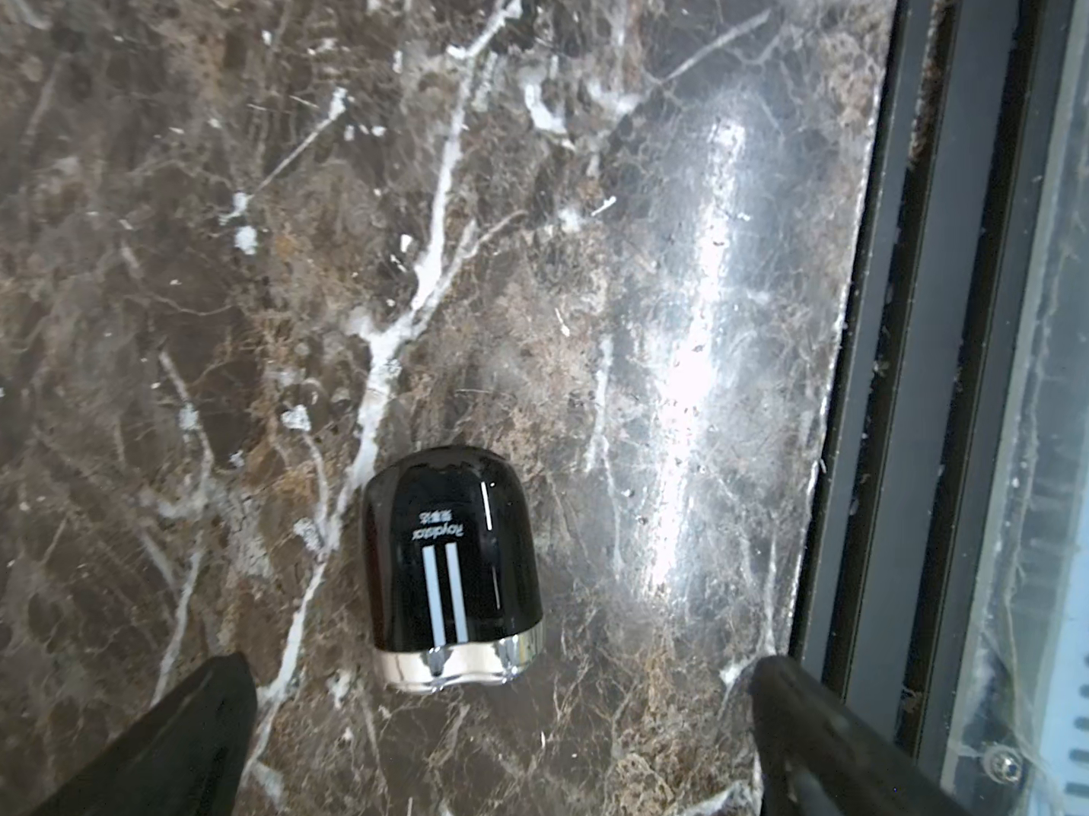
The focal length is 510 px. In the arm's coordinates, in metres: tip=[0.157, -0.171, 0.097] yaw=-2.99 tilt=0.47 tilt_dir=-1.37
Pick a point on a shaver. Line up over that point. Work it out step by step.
Shaver: at (447, 522)
Going straight down, the gripper lands at: (505, 564)
Offset right in the picture: about -0.017 m
Offset up in the picture: about 0.012 m
Picture right, in the arm's axes = (cos(yaw), sin(yaw)) = (cos(-2.99), sin(-2.99)) = (-0.989, -0.151)
Picture up, in the arm's axes = (-sin(yaw), cos(yaw)) = (0.151, -0.989)
Move = offset right * picture right + offset up * picture up = -0.017 * (-0.989, -0.151) + 0.012 * (0.151, -0.989) = (0.019, -0.009) m
Target = tip + move = (0.157, -0.171) + (0.019, -0.009) = (0.176, -0.180) m
Distance to move = sqrt(0.019^2 + (-0.009)^2) = 0.021 m
Already lined up (within 0.02 m)? 0.021 >= 0.02, so no
